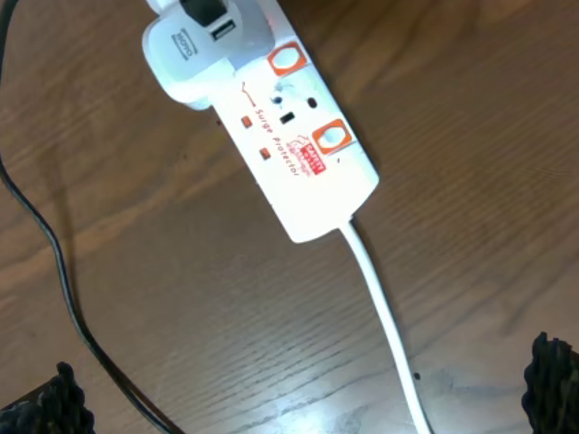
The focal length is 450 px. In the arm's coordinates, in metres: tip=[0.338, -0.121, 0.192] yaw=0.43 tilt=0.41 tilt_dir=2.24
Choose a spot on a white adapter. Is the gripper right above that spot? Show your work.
White adapter: at (233, 65)
Spot straight below the gripper: (324, 278)
Offset right in the image: about -0.047 m
Offset up in the image: about 0.121 m
Image right, in the arm's axes = (cos(yaw), sin(yaw)) = (cos(0.43), sin(0.43)) = (0.909, 0.417)
Image up, in the arm's axes = (-sin(yaw), cos(yaw)) = (-0.417, 0.909)
Move = offset right * image right + offset up * image up = -0.047 * (0.909, 0.417) + 0.121 * (-0.417, 0.909) = (-0.093, 0.090) m
New position = tip + move = (0.338, -0.121) + (-0.093, 0.090) = (0.245, -0.031) m
Length of the move = sqrt((-0.093)^2 + 0.090^2) = 0.129 m
Lined up (within 0.02 m)? 0.129 >= 0.02, so no
